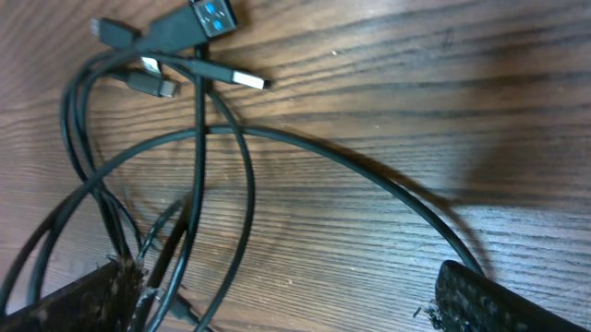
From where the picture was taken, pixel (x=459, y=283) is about 8.4 cm away.
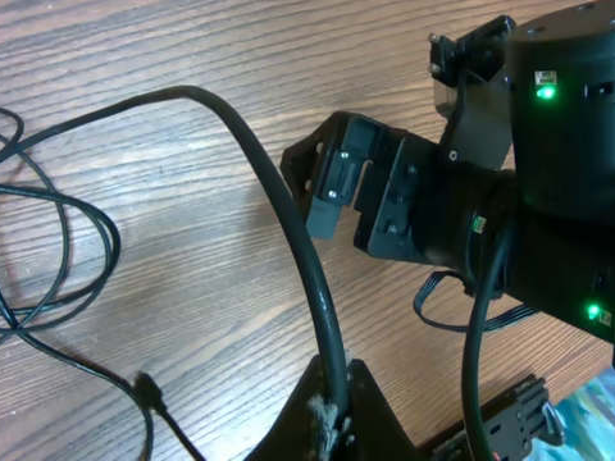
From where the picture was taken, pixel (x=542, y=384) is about 47.4 cm away.
